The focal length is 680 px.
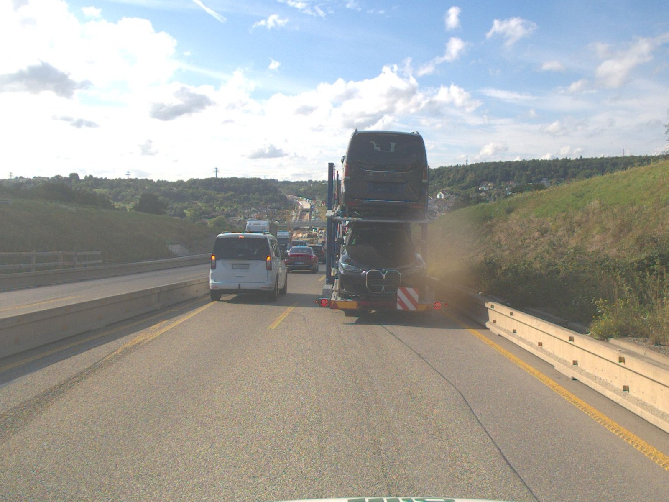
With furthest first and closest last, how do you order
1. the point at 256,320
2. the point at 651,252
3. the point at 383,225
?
1. the point at 651,252
2. the point at 383,225
3. the point at 256,320

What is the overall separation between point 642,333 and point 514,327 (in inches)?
81.7

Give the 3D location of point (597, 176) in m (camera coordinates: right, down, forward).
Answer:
(17.85, -4.84, 45.00)

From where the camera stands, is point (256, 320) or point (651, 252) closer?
point (256, 320)

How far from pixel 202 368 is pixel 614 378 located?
4806 mm

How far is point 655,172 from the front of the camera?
35103 millimetres

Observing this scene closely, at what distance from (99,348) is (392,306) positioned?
5.76 metres

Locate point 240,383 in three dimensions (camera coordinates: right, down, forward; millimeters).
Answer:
(-1048, 1402, 7570)

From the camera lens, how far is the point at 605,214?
33.0m

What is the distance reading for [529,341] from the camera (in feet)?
33.1

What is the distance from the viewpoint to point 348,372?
8235 mm

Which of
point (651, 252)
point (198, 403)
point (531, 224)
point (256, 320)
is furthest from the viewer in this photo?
point (531, 224)

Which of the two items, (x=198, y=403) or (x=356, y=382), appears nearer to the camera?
(x=198, y=403)

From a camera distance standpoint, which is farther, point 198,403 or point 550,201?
point 550,201

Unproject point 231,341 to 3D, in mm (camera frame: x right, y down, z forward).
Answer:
(-1672, 1389, 11019)

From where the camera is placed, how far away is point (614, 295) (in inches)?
488

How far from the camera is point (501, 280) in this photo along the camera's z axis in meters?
21.2

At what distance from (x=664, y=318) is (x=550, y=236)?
1017 inches

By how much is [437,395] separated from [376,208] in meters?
7.73

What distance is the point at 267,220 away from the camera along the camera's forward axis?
75639 millimetres

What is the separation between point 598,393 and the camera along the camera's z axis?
23.2 ft

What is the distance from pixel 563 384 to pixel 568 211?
32334 millimetres

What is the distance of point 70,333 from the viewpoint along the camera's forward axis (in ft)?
35.7
